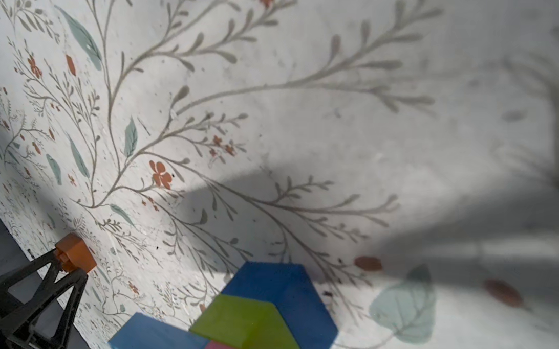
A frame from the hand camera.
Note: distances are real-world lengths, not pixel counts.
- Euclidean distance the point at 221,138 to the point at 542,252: 0.085 metres.
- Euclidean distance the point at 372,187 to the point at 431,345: 0.053 metres.
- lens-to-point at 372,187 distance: 0.099 metres.
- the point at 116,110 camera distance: 0.149 metres.
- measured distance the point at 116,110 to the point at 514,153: 0.140 metres.
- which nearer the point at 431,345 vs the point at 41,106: The point at 431,345.
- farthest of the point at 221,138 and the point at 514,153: The point at 221,138.
